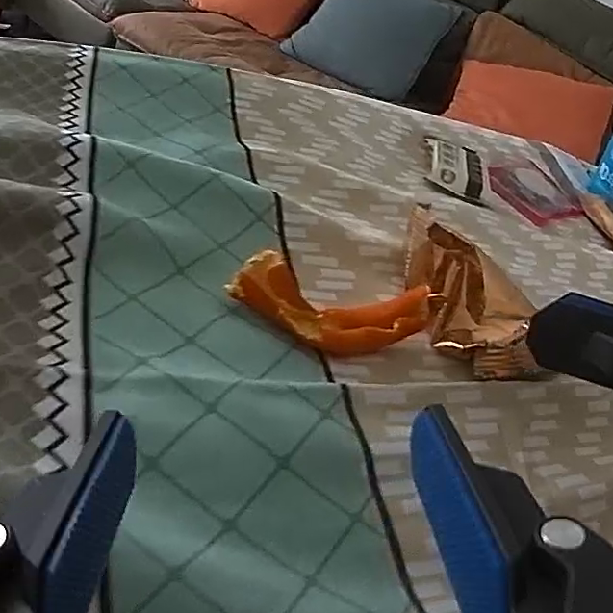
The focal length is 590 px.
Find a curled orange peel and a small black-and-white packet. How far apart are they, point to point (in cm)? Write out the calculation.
Curled orange peel: at (325, 314), depth: about 20.6 cm
Small black-and-white packet: at (455, 160), depth: about 34.0 cm
Offset across the image: about 12.1 cm
Depth offset = 34.0 - 20.6 = 13.4 cm
Straight-line distance = sqrt(offset across the image^2 + depth offset^2) = sqrt(12.1^2 + 13.4^2) = 18.1 cm
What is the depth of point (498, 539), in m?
0.069
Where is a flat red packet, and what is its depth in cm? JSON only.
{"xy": [532, 189], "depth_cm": 36.4}
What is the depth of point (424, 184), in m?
0.317
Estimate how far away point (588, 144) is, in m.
1.117
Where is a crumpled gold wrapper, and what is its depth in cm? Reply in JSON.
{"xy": [460, 294], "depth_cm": 22.5}
